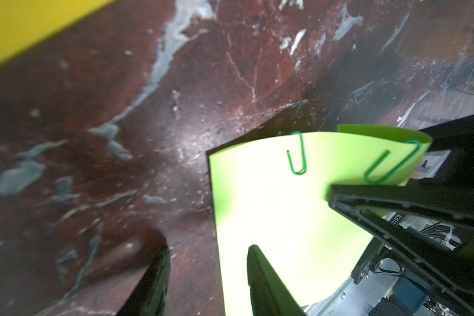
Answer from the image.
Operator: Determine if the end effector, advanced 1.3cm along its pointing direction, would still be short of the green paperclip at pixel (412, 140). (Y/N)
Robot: Y
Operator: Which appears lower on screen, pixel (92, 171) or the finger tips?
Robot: the finger tips
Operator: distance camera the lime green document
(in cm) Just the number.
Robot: 12.0
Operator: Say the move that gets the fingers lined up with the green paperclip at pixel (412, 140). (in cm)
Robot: right: 10.5, up: 4.6
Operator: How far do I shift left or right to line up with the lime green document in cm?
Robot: right: 4.1
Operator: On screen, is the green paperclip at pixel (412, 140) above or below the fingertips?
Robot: above
